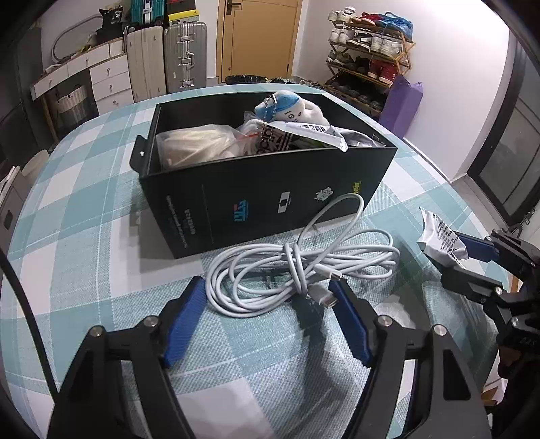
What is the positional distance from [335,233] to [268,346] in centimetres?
10.6

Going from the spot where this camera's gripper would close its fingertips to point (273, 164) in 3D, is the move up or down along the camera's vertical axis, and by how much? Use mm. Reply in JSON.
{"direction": "up", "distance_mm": 66}

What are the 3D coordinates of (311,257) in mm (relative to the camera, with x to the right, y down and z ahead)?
(28, 22, 132)

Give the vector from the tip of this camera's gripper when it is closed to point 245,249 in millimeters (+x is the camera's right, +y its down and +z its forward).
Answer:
(-15, -18, 6)

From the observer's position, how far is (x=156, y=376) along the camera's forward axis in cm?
4.5

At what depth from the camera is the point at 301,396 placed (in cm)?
8.9

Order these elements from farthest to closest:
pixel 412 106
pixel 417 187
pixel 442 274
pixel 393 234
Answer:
pixel 412 106, pixel 417 187, pixel 393 234, pixel 442 274

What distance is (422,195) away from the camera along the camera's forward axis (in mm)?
227

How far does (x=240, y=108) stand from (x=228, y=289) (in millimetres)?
164

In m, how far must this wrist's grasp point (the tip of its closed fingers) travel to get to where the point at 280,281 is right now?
0.011

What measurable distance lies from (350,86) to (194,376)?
1.840 meters

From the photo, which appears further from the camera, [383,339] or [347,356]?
[347,356]

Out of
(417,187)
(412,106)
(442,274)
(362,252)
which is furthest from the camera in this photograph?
(412,106)

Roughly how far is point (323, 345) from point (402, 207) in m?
0.179

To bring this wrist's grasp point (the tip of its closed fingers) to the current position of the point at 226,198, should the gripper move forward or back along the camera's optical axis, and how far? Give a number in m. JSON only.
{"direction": "back", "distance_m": 0.018}

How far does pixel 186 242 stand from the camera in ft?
0.419

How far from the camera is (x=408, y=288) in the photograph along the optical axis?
14.0 centimetres

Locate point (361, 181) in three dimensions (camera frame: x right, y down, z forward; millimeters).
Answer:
(73, -34, 149)

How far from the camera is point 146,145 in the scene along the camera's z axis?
0.331 feet

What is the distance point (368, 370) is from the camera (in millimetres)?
100

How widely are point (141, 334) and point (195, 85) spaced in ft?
6.222

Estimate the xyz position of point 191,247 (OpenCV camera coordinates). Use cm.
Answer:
(-5.3, 1.6, 13.4)

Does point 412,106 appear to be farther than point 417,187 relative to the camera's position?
Yes

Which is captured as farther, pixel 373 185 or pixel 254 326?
pixel 373 185

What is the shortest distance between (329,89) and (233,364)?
6.464 ft

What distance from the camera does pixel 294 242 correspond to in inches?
6.24

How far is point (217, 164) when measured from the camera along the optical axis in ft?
0.306
